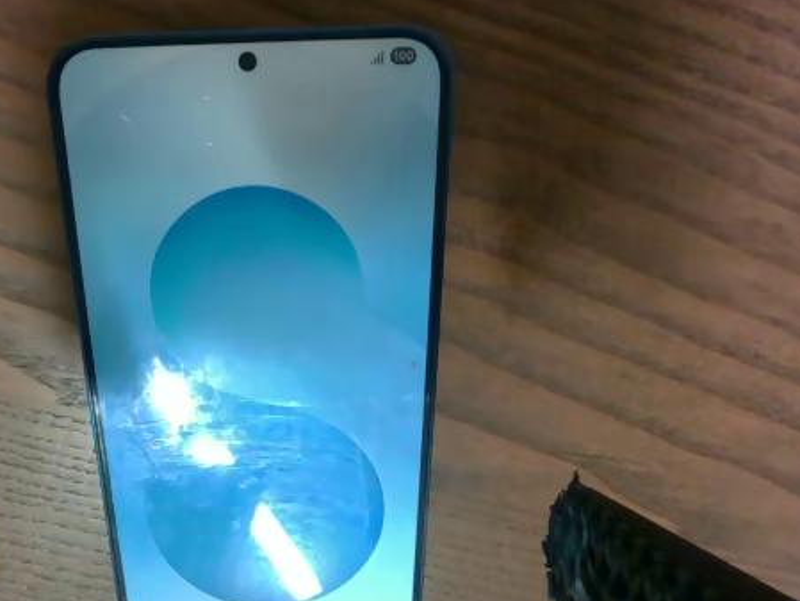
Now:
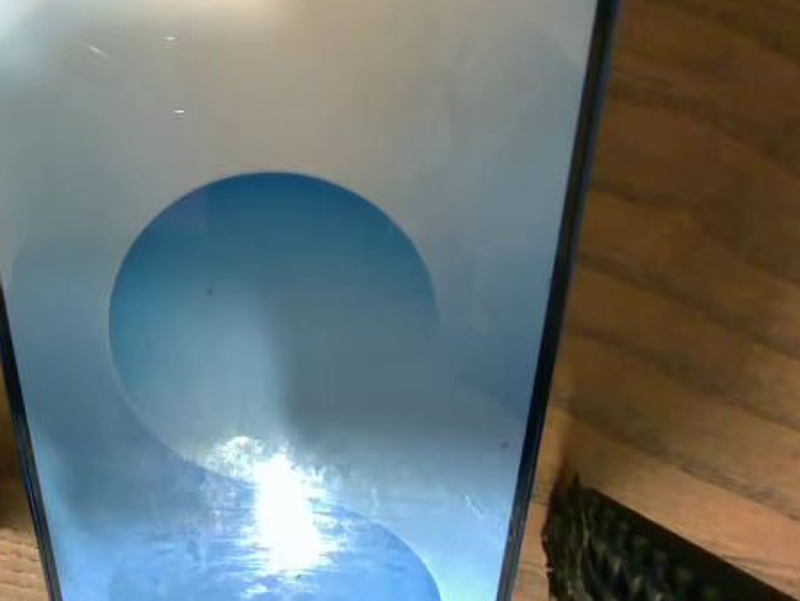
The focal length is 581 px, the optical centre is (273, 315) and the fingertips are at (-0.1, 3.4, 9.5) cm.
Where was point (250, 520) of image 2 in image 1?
[244, 426]
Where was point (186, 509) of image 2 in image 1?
[200, 418]
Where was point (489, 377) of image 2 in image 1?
[398, 317]
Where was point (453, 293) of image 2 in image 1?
[371, 261]
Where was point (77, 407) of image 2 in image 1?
[127, 348]
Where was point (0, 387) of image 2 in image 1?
[74, 338]
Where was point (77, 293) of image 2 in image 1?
[129, 265]
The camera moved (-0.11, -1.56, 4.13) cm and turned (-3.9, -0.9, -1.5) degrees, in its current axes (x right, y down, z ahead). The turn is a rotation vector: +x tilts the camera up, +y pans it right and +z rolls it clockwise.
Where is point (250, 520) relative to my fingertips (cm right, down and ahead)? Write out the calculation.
Match in image 1: (244, 426)
Lens distortion: small
Corrected for the turn = (244, 426) rotated by (3.9, 0.9, 1.5) degrees = (251, 385)
Shift in y = 385 - 520 = -135 px
Pixels from centre = 385 - 315 = 70 px
Depth = (focal length * move down - pixels from centre * move ahead) / shift = (581 * (-1.56) - 70 * 4.13) / (-135) = (-906.36 - 289.1) / (-135) = -1195.46 / (-135) = 8.9 cm
Right of the camera = (x - centre x) * depth / focal length = (250 - 273) * 8.9 / 581 = -0.4 cm
Down from the camera = (y - centre y) * depth / focal length = (520 - 315) * 8.9 / 581 = 3.1 cm
Offset = (right, down, depth) - fingertips = (-0.4, 3.1, 8.9) - (-0.1, 3.4, 9.5) = (-0.3, -0.3, -0.6) cm
Between the fingers? yes
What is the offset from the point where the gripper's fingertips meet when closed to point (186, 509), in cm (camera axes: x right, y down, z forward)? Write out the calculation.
Match in image 1: (200, 418)
Lens distortion: small
Corrected for the turn = (200, 418) rotated by (3.9, 0.9, 1.5) degrees = (208, 376)
Shift in y = 376 - 509 = -133 px
Pixels from centre = 376 - 315 = 61 px
Depth = (focal length * move down - pixels from centre * move ahead) / shift = (581 * (-1.56) - 61 * 4.13) / (-133) = (-906.36 - 251.93) / (-133) = -1158.29 / (-133) = 8.7 cm
Right of the camera = (x - centre x) * depth / focal length = (186 - 273) * 8.7 / 581 = -1.3 cm
Down from the camera = (y - centre y) * depth / focal length = (509 - 315) * 8.7 / 581 = 2.9 cm
Offset = (right, down, depth) - fingertips = (-1.3, 2.9, 8.7) - (-0.1, 3.4, 9.5) = (-1.2, -0.5, -0.8) cm
Between the fingers? yes
